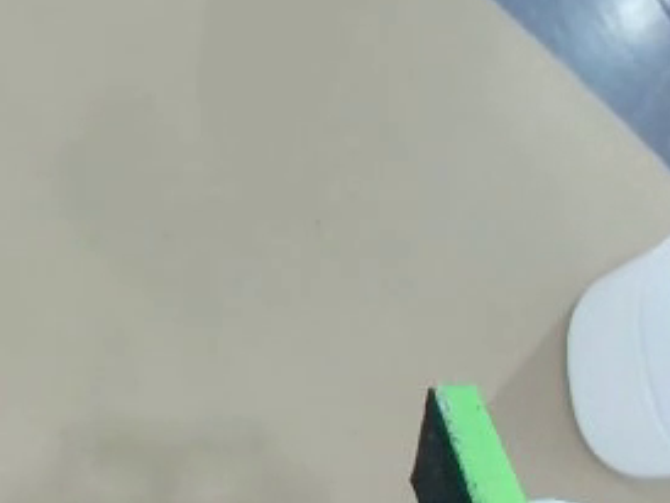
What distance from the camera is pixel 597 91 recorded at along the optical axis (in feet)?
5.48

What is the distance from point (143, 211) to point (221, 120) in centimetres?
7.4

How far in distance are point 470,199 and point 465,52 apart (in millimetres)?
102

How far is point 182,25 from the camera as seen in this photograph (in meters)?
0.54

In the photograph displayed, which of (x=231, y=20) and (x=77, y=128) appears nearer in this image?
(x=77, y=128)

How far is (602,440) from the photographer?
19.67 inches

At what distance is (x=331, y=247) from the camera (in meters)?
0.52

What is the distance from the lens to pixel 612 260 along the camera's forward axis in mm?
557

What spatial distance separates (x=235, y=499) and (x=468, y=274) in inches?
7.46

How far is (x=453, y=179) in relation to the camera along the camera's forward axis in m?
0.55

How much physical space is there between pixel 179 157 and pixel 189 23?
0.09 meters

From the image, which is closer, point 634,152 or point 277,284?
point 277,284

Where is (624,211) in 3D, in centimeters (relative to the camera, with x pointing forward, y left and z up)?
(56.8, -19.2, 2.3)

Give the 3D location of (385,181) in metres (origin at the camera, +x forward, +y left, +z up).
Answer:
(0.538, -0.031, 0.042)

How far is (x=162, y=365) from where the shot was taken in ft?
1.58

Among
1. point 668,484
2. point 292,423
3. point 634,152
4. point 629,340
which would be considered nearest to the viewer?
point 629,340

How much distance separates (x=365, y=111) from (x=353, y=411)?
184 millimetres

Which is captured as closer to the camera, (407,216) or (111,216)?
(111,216)

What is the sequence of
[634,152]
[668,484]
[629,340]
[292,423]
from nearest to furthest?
[629,340] < [292,423] < [668,484] < [634,152]

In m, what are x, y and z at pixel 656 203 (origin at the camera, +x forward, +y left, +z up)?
(0.575, -0.218, 0.028)

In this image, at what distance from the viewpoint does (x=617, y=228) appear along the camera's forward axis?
0.56 m

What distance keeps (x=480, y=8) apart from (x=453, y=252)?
0.575 ft

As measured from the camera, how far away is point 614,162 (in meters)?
0.58
